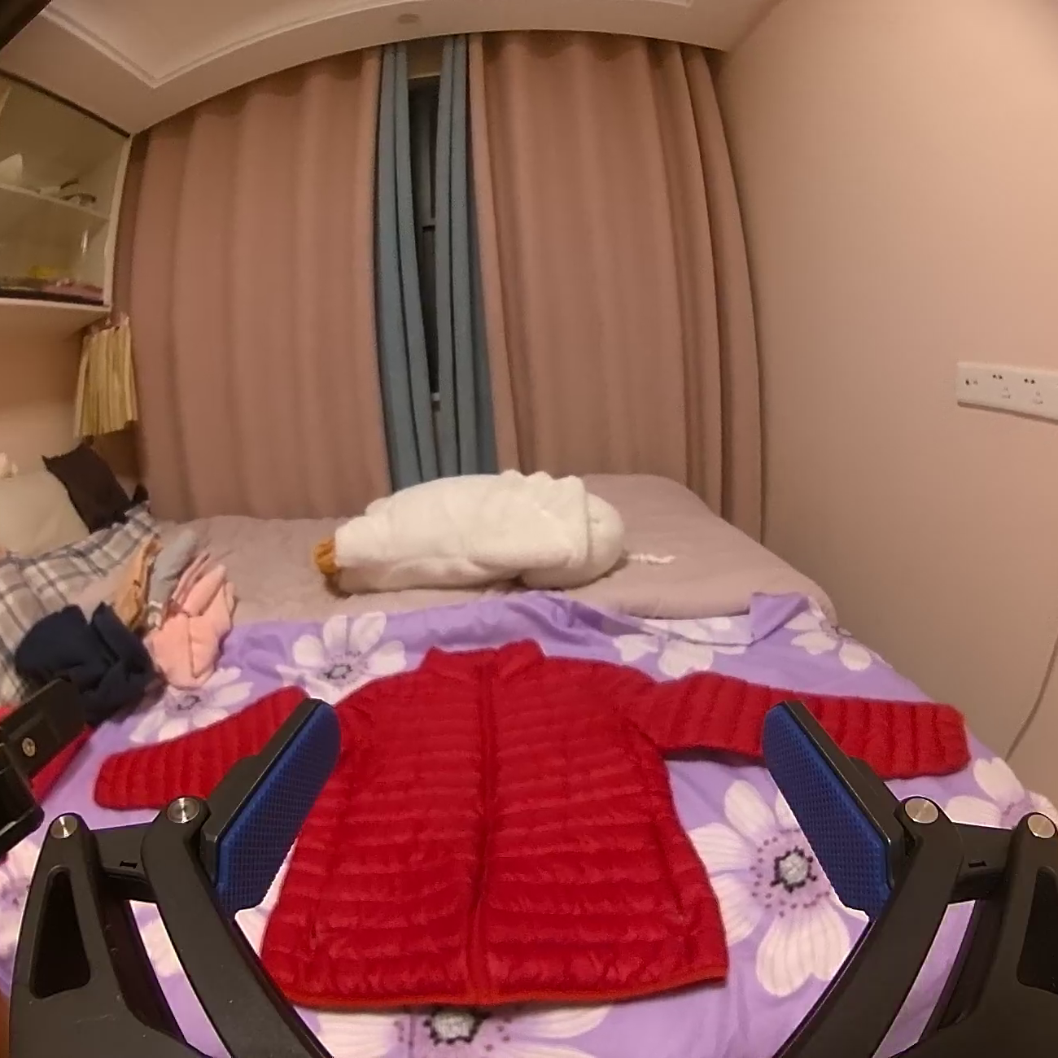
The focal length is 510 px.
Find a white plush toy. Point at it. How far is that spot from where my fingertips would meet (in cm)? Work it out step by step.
Where the fingertips would meet: pixel (562, 704), depth ≈ 12.9 cm
White plush toy: pixel (476, 531), depth ≈ 84.8 cm
Ahead = object depth − fingertip depth = 84.8 − 12.9 = 71.9 cm
Right of the fingertips ≈ -13.9 cm
Down from the fingertips ≈ -9.4 cm
Distance = √(ahead² + right² + down²) = √(71.9² + (-13.9)² + (-9.4)²) = 73.8 cm
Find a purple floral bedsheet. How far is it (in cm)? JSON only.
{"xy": [789, 931], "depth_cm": 30.1}
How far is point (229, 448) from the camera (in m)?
1.405
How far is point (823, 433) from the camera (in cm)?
119.1
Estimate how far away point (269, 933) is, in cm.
27.2
